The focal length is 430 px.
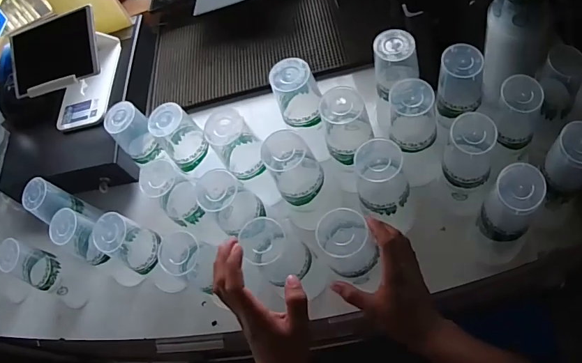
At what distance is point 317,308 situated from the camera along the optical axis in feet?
1.962

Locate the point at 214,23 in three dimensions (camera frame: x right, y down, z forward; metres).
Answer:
(-0.171, -0.334, 0.870)

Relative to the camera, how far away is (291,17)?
0.825 meters

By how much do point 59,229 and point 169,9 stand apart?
1.948 ft

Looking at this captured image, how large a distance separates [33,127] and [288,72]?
2.106 feet

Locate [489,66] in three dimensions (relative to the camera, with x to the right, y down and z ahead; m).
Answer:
(0.287, -0.162, 0.557)

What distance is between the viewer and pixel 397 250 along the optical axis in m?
0.496

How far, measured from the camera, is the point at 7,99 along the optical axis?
790mm

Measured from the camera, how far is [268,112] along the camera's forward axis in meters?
0.704

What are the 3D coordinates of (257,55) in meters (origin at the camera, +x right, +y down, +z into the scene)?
(-0.069, -0.250, 0.832)

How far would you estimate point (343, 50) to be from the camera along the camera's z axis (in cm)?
82.6

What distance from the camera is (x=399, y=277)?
1.599ft

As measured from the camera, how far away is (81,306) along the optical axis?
699mm

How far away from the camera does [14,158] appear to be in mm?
802

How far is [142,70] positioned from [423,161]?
60.6 cm
